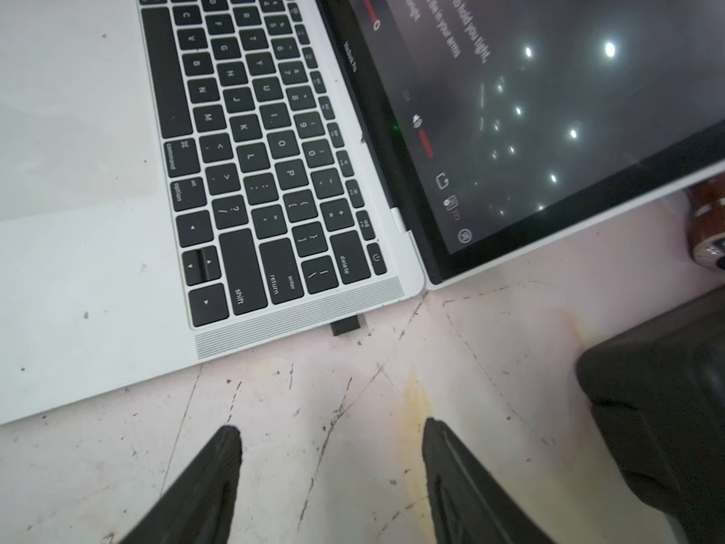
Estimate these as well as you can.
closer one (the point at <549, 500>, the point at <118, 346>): the point at <118, 346>
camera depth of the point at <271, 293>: 0.15 m
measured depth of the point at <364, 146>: 0.18 m
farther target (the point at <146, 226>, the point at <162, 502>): the point at <146, 226>
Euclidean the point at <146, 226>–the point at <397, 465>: 0.16 m
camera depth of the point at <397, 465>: 0.15 m
